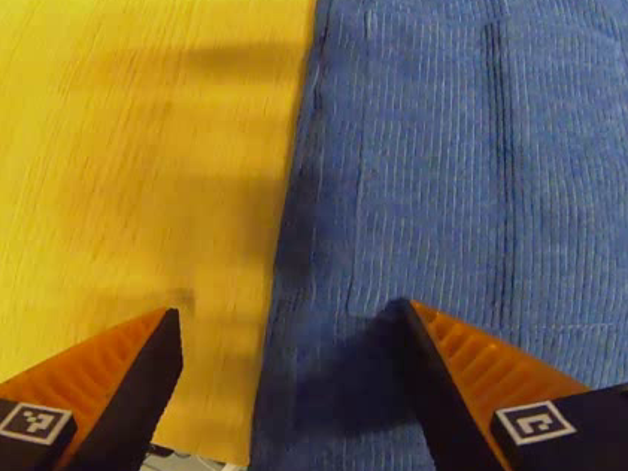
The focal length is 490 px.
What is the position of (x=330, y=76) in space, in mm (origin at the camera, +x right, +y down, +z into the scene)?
(7, -70, 176)

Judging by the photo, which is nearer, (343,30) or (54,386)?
(54,386)

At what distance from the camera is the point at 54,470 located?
0.069 metres

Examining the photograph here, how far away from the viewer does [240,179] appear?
0.180 m

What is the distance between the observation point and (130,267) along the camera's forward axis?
0.181 meters

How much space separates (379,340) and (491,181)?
0.075 m

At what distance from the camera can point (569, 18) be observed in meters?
0.167

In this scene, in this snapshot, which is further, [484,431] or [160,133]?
[160,133]

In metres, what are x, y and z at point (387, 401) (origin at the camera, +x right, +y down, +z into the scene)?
(0.026, 0.067, 0.157)

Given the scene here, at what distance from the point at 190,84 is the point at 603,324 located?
0.654ft

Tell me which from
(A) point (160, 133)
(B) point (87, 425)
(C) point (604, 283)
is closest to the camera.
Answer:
(B) point (87, 425)

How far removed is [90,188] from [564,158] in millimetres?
193

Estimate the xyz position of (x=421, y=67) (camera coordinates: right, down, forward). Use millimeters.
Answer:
(43, -74, 173)

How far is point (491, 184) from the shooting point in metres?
0.164

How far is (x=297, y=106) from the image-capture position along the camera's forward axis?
0.182 meters

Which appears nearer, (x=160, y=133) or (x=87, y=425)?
(x=87, y=425)

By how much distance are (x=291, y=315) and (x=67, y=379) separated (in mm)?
81

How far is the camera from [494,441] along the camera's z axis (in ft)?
0.277

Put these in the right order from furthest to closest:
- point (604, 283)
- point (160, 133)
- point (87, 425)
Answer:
point (160, 133) > point (604, 283) > point (87, 425)

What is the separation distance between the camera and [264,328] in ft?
0.561

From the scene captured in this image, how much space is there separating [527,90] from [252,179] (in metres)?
0.114

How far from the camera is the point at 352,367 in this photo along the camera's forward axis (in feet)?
0.524

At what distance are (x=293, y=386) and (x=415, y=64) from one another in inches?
5.70
